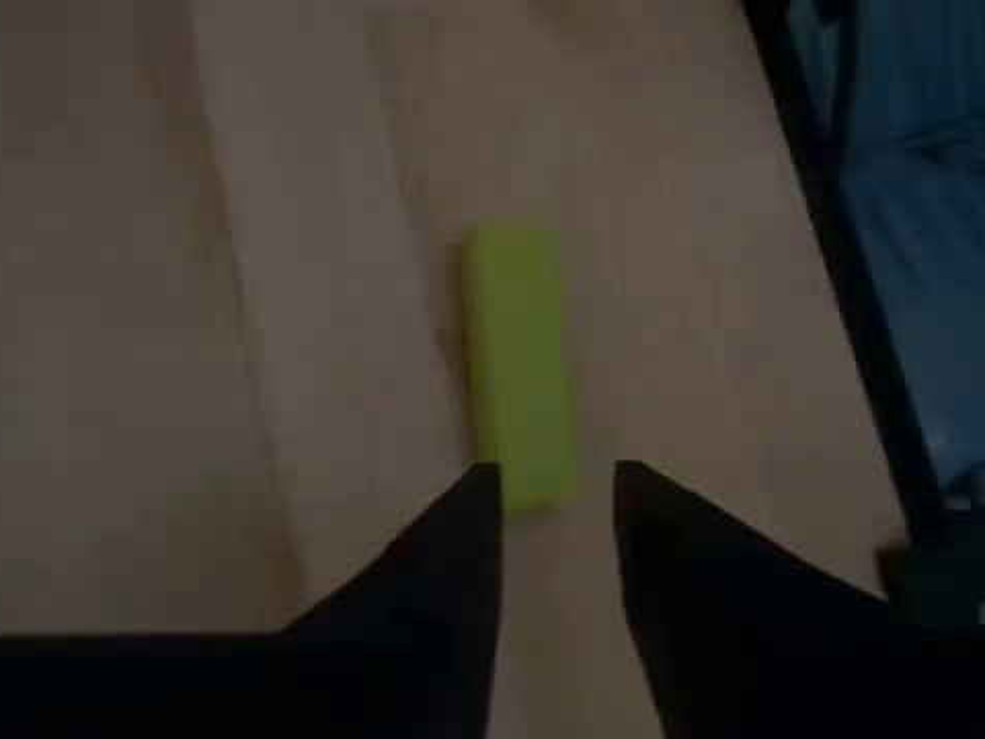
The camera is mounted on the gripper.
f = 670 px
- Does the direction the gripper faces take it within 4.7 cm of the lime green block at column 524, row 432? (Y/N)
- Y
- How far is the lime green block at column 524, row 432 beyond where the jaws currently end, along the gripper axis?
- 6.4 cm
